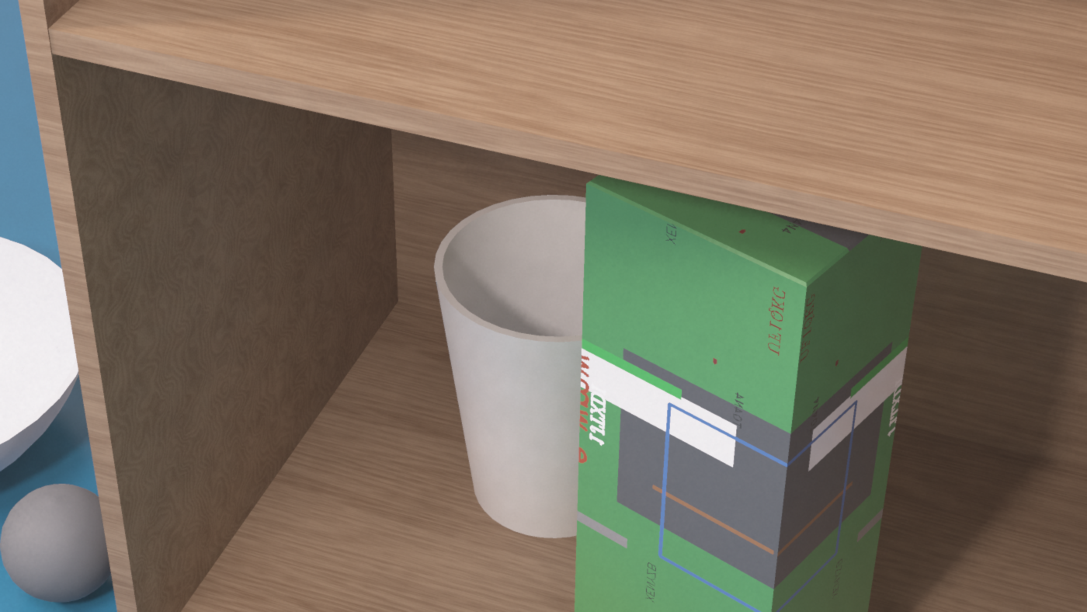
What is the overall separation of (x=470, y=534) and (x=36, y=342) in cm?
20.8

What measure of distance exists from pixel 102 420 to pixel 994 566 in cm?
34.0

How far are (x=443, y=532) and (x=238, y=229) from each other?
148mm

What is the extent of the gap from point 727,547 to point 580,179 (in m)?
0.230

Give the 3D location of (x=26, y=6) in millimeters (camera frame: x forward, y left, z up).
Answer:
(602, 146, 84)

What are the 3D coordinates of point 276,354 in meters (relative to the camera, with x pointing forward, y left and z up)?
(0.816, 0.102, -0.019)

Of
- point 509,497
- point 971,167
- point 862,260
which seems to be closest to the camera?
point 971,167

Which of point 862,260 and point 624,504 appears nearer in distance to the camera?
point 862,260

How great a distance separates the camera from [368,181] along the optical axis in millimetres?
867

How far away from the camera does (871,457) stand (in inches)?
27.08

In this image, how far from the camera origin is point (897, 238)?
21.37 inches

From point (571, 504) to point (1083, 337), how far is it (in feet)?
0.675

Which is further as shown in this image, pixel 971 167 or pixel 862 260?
pixel 862 260

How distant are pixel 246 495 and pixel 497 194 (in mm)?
163

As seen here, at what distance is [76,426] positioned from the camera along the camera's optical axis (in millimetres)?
879

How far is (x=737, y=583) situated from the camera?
677 mm

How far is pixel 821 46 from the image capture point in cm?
60.1

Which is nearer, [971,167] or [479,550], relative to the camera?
[971,167]

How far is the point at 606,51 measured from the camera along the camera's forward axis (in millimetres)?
598

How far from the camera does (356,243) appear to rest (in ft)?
2.854

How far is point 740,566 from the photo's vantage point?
0.672 m

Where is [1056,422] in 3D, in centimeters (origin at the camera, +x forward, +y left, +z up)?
(84.4, -20.3, -4.6)

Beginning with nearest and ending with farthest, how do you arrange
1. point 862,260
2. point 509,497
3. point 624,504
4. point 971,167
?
point 971,167
point 862,260
point 624,504
point 509,497
